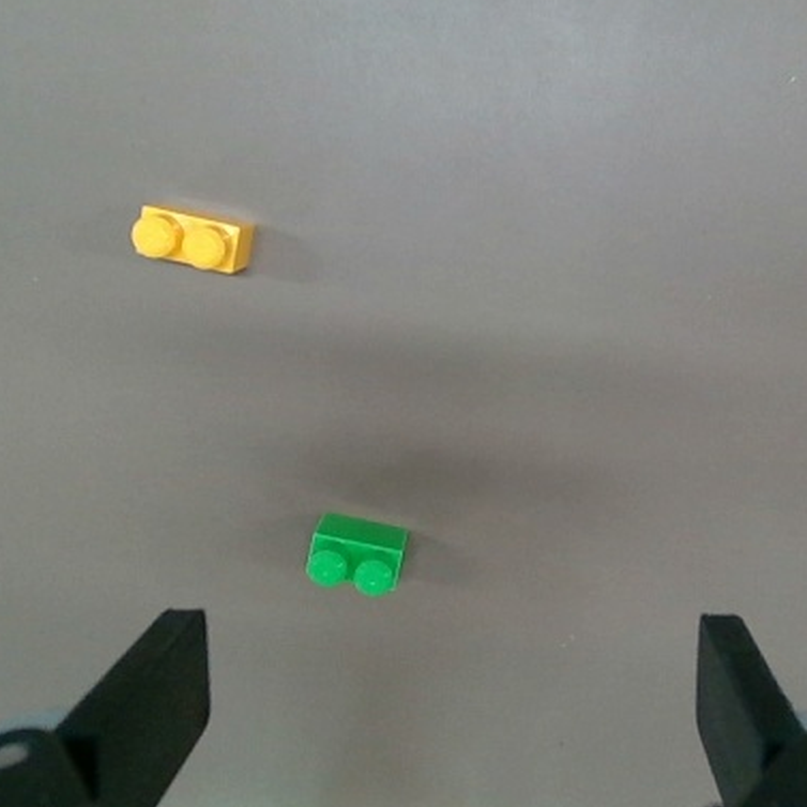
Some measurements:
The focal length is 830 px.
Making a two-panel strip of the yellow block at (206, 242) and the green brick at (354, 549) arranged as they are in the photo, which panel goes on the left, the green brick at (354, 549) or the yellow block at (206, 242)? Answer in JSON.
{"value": "the yellow block"}
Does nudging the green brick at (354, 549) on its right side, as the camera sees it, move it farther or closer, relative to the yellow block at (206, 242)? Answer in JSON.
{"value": "closer"}
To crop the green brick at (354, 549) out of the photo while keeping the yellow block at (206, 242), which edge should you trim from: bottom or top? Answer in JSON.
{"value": "bottom"}
